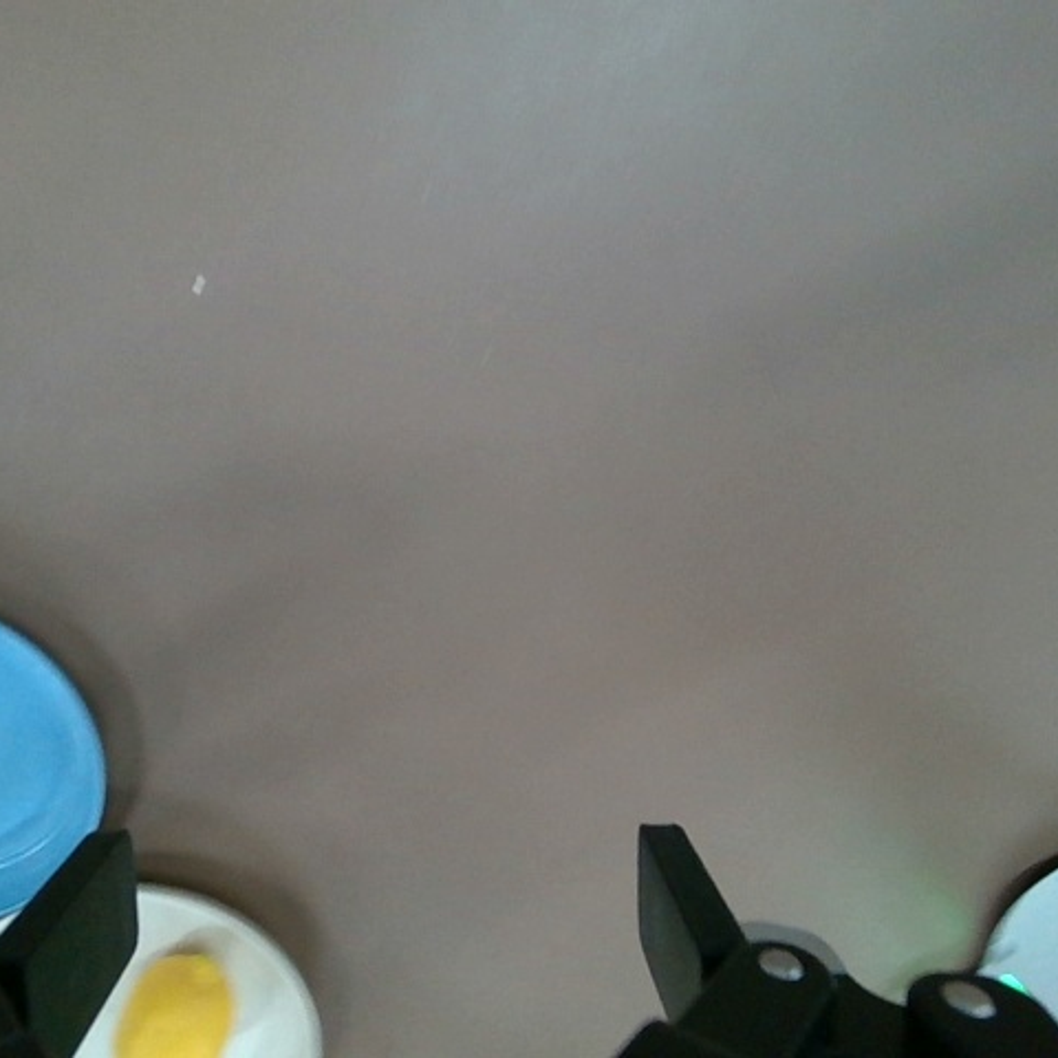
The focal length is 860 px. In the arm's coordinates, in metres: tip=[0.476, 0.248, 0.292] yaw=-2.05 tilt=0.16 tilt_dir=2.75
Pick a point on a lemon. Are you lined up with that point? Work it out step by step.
Lemon: pixel (177, 1003)
Spot straight below the gripper: (409, 494)
Error right in the image: about -0.139 m
Error up in the image: about -0.286 m
Image right, in the arm's axes = (cos(yaw), sin(yaw)) = (cos(-2.05), sin(-2.05)) = (-0.461, -0.887)
Image up, in the arm's axes = (-sin(yaw), cos(yaw)) = (0.887, -0.461)
Move = error right * image right + error up * image up = -0.139 * (-0.461, -0.887) + (-0.286) * (0.887, -0.461) = (-0.190, 0.255) m
New position = tip + move = (0.476, 0.248) + (-0.190, 0.255) = (0.286, 0.503) m
Distance to move = sqrt((-0.190)^2 + 0.255^2) = 0.318 m
Lined up (within 0.02 m)? 0.318 >= 0.02, so no
